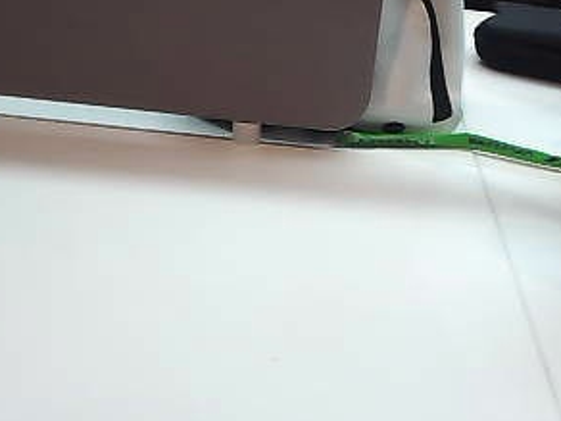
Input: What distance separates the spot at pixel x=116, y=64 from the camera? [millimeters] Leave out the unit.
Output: 724
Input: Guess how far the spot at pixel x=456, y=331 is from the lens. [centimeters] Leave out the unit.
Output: 49.8
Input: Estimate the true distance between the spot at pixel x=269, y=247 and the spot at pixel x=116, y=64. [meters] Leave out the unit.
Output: 0.245
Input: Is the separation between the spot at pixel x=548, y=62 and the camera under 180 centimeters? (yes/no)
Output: yes
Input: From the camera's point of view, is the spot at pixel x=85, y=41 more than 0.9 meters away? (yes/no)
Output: no
